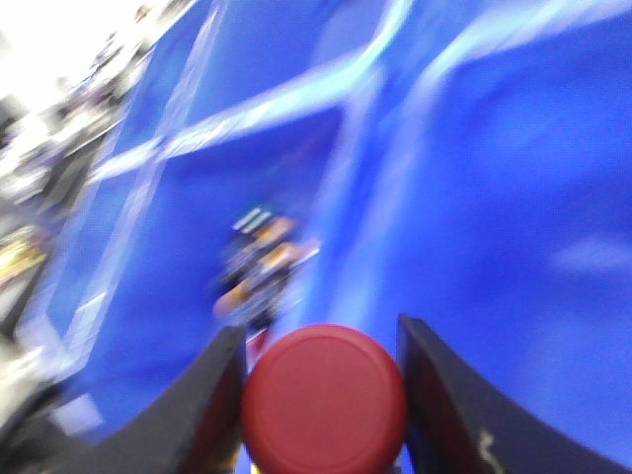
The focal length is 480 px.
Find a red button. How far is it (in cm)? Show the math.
Position in the image: (323, 410)
Endpoints: (243, 399), (405, 399)
Apparent span = 405 − 243 = 162 px
Real span ≈ 3.2 cm
Distance from the camera = focal length × real span ÷ apparent span = 480 × 3.2 ÷ 162 = 9.5 cm
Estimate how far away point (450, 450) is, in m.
0.077
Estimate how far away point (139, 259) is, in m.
0.579
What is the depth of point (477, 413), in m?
0.075
